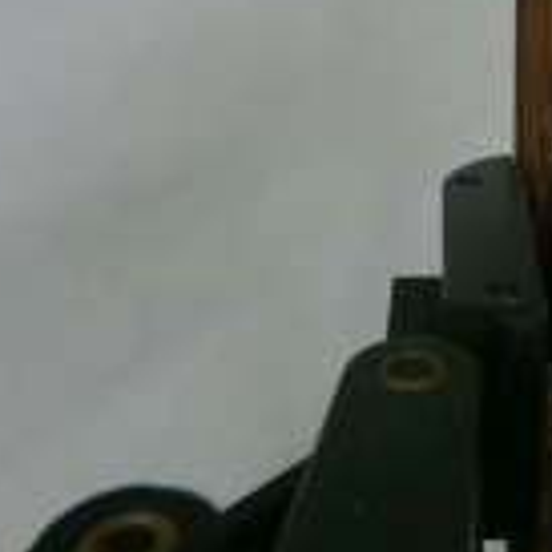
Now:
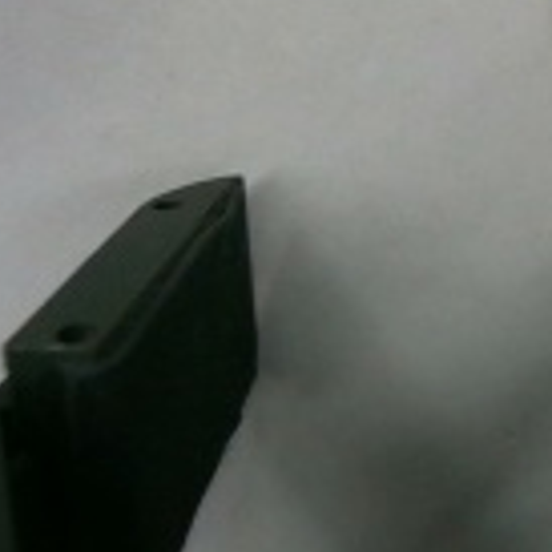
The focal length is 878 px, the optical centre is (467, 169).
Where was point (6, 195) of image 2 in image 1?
[374, 136]
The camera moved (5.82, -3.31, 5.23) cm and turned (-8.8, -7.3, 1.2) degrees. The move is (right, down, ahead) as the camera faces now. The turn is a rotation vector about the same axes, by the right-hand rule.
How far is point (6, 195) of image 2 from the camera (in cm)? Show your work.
Same point in image 1: (374, 136)
Lens distortion: small
Without the rotation = (374, 136) rotated by (8.8, 7.3, -1.2) degrees = (484, 0)
Parallax in x = 484 − 6 = 478 px
Pixels from centre = 484 − 467 = 17 px
Depth = (focal length × move right − pixels from centre × move ahead) / parallax = (878 × 5.82 − 17 × 5.23) / 478 = (5109.96 − 88.91) / 478 = 5021.05 / 478 = 10.5 cm
